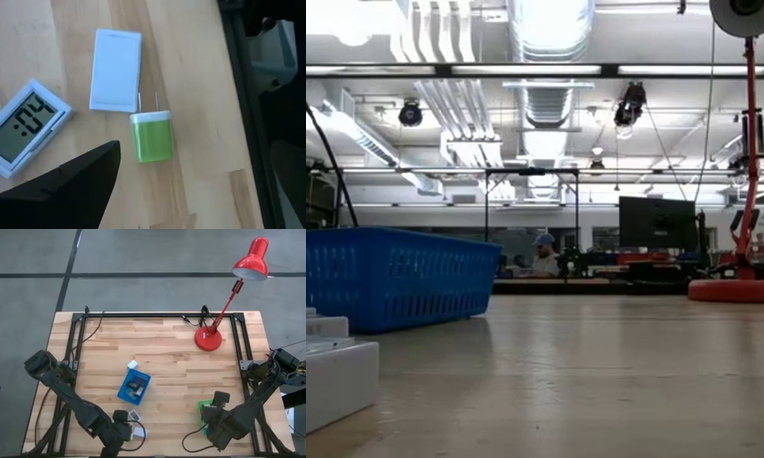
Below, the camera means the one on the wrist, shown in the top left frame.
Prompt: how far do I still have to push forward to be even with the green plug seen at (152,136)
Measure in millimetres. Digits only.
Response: 36

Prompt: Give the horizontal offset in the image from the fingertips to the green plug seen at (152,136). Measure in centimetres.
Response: left 2.7

